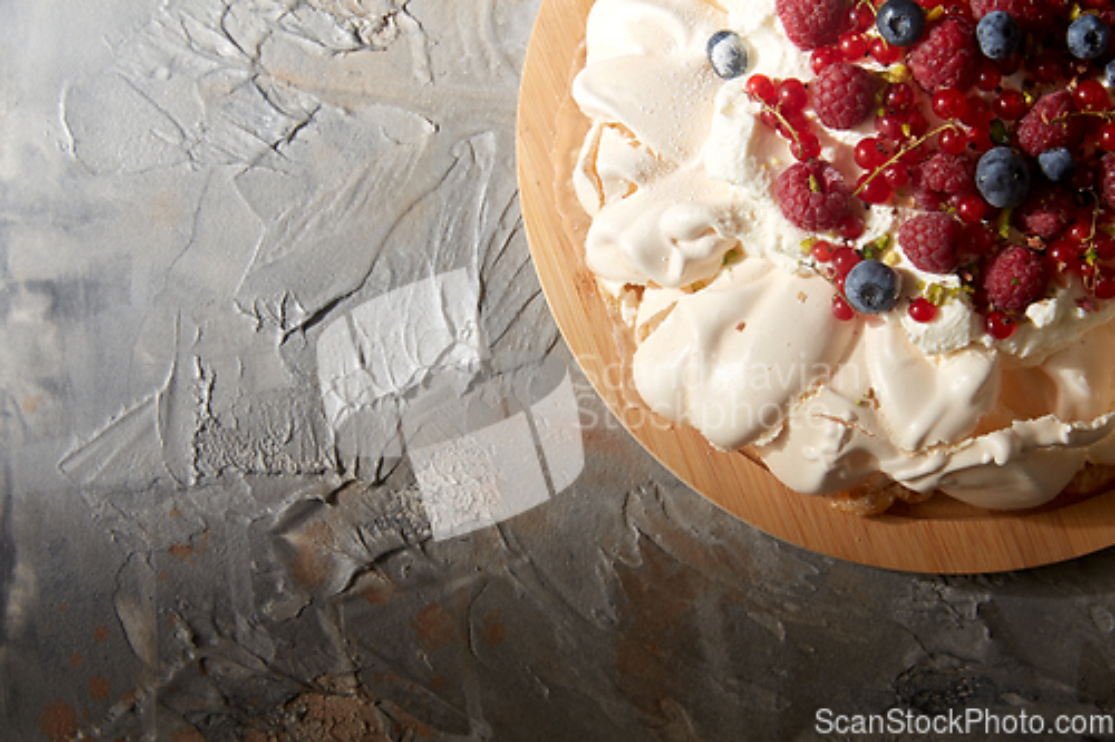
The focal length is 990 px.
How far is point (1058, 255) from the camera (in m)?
0.264
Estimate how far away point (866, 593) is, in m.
0.386
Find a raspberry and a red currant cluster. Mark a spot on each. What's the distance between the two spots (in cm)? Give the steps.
Raspberry: pixel (946, 56), depth ≈ 25.4 cm
Red currant cluster: pixel (786, 112), depth ≈ 27.3 cm
Offset in the image plane ≈ 3.8 cm
Depth offset = 27.3 − 25.4 = 1.9 cm
Straight-line distance = √(offset in the image plane² + depth offset²) = √(3.8² + 1.9²) = 4.2 cm
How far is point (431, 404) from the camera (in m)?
0.404
